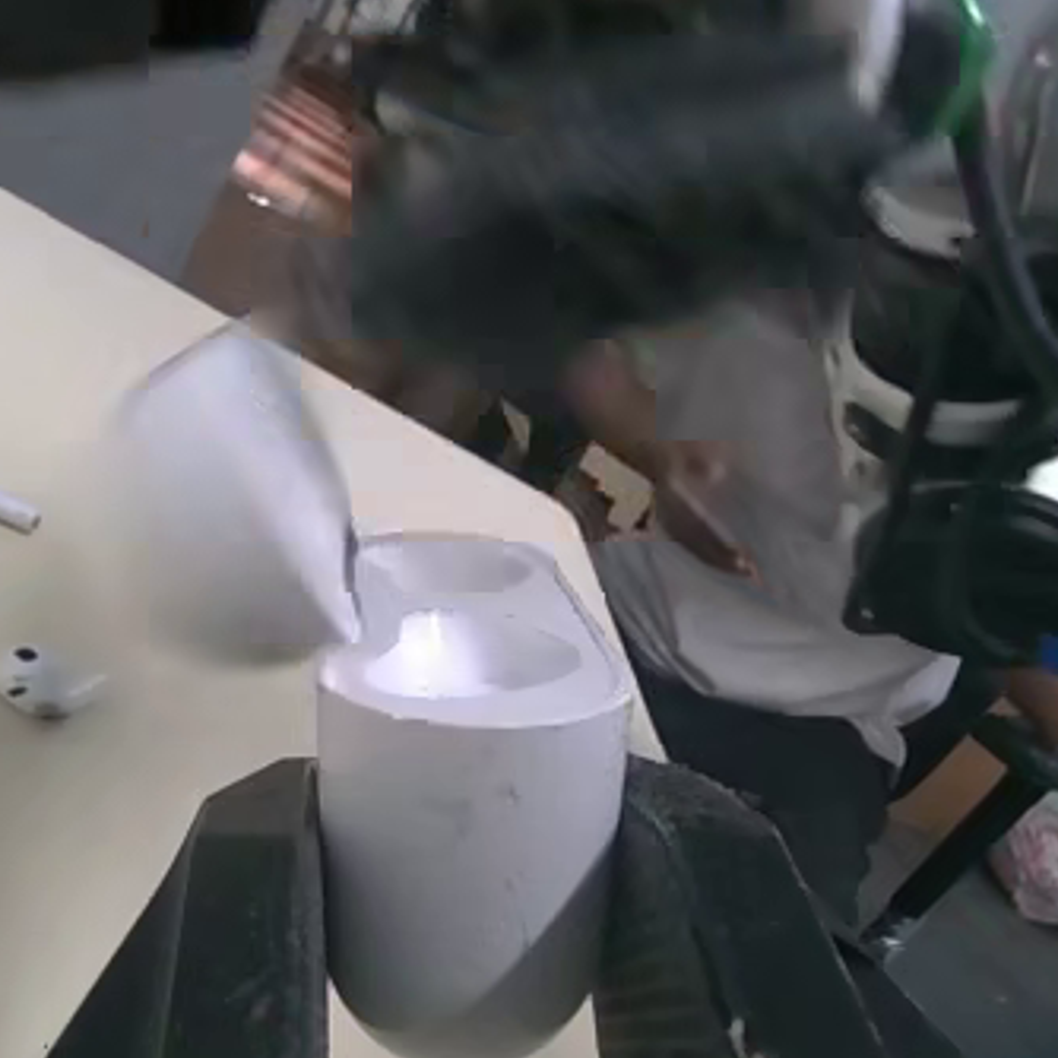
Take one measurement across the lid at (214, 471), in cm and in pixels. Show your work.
Physical span ≈ 2.2 cm
Edge pixels: (170, 358), (291, 664)
Apparent span = √((291 - 170)² + (664 - 358)²) = 329 px
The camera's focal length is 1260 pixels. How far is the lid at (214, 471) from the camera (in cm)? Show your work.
Depth = focal length · physical span / apparent span = 1260 · 2.2 / 329 = 8.4 cm
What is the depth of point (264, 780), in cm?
9.1
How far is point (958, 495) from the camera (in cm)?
30.9
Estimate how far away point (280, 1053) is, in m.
0.06
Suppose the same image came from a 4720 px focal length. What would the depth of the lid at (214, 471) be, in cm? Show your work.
Depth = focal length · physical span / apparent span = 4720 · 2.2 / 329 = 31.6 cm
